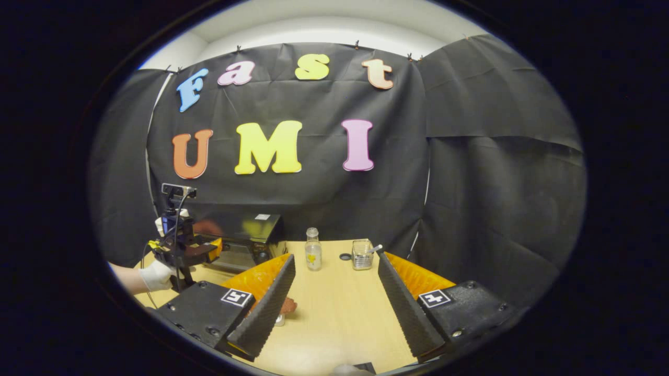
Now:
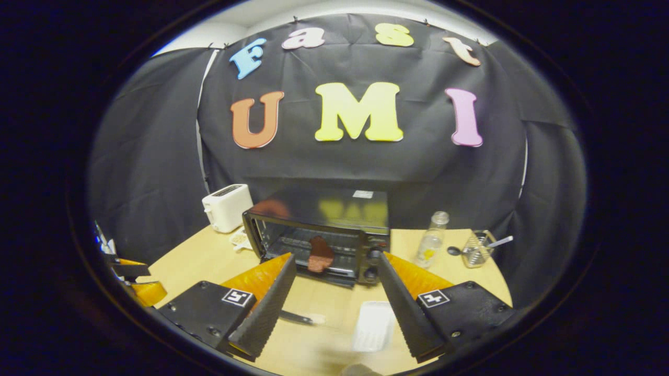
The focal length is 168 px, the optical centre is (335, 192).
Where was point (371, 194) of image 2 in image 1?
[267, 216]
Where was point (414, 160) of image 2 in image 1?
[310, 186]
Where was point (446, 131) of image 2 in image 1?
[339, 160]
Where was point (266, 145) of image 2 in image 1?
[199, 177]
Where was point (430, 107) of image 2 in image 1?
[327, 140]
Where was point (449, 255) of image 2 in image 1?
[341, 260]
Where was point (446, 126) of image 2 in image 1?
[340, 155]
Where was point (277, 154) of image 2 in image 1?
[208, 184]
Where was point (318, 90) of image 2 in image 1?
[238, 129]
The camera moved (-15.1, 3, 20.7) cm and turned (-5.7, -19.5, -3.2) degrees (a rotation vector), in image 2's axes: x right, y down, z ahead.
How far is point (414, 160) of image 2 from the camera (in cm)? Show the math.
In image 1: (310, 186)
Lens distortion: too large to triangulate
Estimated depth ≈ 60.4 cm
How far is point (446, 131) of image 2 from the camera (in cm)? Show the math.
In image 1: (339, 160)
Lens distortion: too large to triangulate
Estimated depth ≈ 52.7 cm
